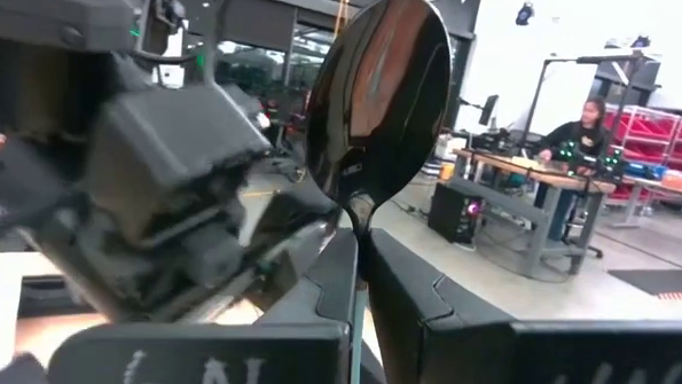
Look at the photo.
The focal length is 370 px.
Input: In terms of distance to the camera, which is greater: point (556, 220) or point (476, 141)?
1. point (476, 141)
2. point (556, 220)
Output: 1
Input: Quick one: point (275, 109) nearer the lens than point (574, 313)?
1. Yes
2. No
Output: 2
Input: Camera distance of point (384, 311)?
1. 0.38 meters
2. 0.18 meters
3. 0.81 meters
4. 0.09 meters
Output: 4
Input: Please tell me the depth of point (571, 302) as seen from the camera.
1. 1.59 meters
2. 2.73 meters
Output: 2
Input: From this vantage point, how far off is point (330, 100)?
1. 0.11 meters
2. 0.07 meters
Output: 1
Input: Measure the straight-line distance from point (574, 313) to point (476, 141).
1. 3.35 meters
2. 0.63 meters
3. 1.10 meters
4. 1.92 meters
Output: 4
